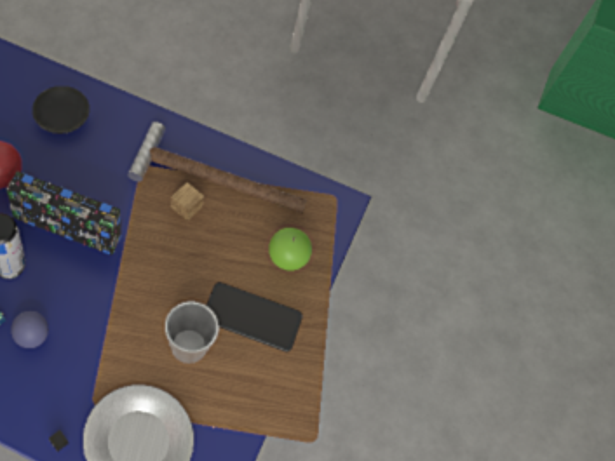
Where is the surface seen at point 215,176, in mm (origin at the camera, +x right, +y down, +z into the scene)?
(-156, -92, 1565)

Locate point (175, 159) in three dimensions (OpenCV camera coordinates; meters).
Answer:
(-0.226, -0.122, 1.565)

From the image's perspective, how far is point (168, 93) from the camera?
2504 millimetres

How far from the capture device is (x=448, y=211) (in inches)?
97.40

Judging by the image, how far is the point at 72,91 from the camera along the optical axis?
1.60 meters

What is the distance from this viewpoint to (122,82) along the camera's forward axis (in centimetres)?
249.6

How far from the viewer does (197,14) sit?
2.64m

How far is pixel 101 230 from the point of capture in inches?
56.08

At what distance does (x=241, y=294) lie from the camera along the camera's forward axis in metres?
1.49

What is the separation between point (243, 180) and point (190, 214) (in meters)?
0.11

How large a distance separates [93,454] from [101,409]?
0.07 metres

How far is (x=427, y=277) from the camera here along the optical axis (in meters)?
2.38

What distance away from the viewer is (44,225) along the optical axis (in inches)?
58.20

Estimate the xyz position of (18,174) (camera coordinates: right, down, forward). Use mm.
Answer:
(-459, -88, 1423)
